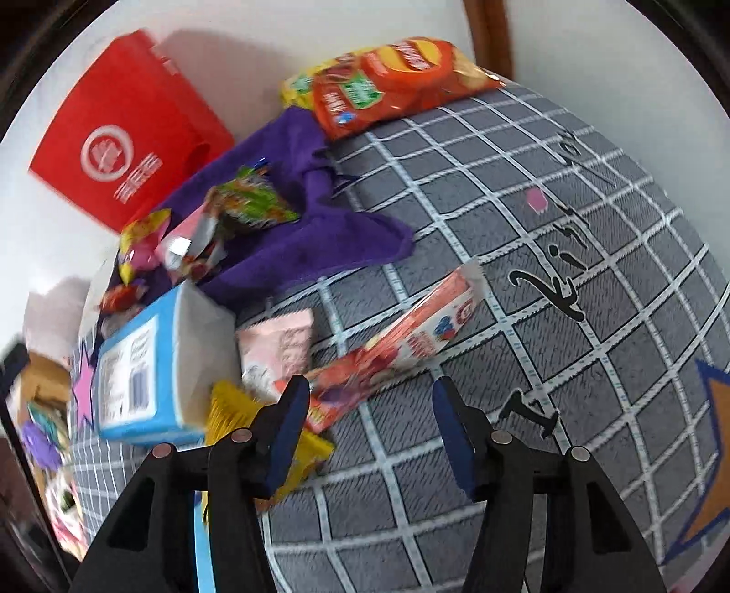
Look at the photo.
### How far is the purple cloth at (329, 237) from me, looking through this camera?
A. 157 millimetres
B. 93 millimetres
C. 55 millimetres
A.

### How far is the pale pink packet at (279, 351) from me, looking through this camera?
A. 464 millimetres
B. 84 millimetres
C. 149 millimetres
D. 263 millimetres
C.

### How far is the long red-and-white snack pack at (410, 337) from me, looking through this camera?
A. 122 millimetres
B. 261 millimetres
A.

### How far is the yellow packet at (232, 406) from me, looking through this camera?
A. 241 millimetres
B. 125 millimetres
B.

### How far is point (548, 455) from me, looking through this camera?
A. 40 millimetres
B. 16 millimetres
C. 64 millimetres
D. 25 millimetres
C.

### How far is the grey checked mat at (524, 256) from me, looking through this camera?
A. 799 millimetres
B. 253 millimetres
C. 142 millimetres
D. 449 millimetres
C.

